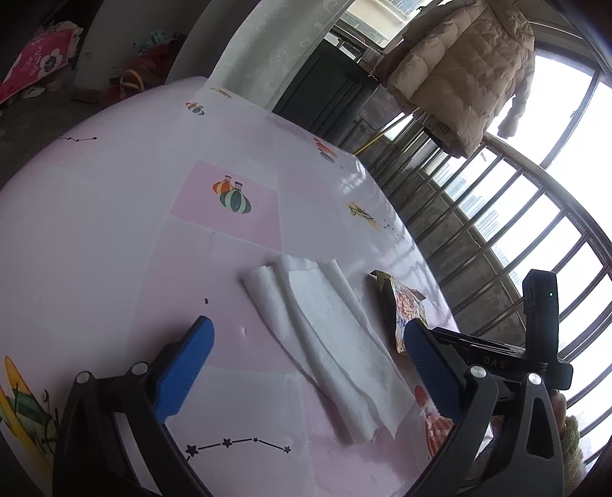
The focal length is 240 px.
Find the distance between point 487,270 and the camera. (in inches) Number only. 31.2
How far is point 410,218 from me, looking through this camera? (in inches) Number only. 47.8
Tell me whether point 447,195 is closer to the camera than point 266,217. (yes/no) no
Point 435,319 and point 198,275: which is further from the camera? point 435,319
Can you measure point 266,217 to point 410,218? (in inches) Number only. 47.2
please estimate depth for point 375,248
(in inches) Number only. 11.7
how far is point 198,275 from point 447,195 in real life
(in inches) Number only. 48.7
